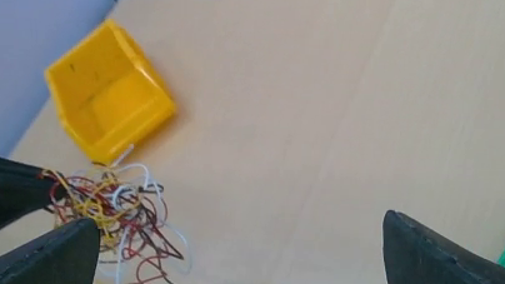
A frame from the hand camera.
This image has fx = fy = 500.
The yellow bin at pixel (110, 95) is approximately 12.7 cm in width.
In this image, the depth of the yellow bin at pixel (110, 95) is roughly 68.7 cm.
